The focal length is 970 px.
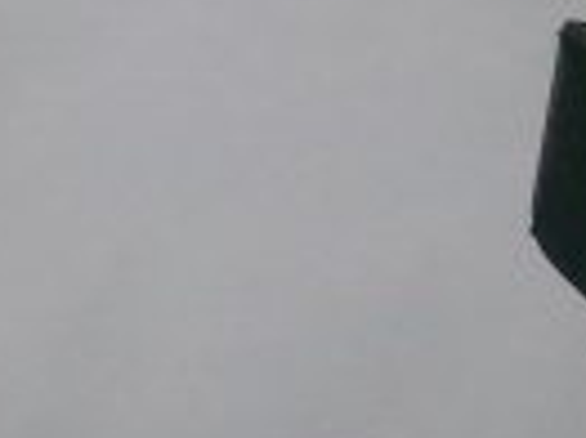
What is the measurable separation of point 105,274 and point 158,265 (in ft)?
0.045

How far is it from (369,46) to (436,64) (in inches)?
0.94

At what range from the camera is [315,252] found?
25.5 centimetres

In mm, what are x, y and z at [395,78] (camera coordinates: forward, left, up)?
(292, -30, 42)

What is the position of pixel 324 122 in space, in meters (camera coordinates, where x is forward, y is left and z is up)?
(0.272, -0.008, 0.027)

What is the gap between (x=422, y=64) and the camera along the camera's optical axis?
299mm

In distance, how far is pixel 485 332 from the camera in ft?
0.897

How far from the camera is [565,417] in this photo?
27.7cm

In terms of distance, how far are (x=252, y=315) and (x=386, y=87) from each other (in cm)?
8.7

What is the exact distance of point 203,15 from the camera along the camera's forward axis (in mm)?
264

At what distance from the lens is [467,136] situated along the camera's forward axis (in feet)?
0.976

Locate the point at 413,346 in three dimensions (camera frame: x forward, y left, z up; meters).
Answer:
(0.260, -0.030, -0.032)

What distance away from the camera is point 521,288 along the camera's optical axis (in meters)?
0.286

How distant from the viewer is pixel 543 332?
0.284 meters

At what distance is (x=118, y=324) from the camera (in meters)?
0.221
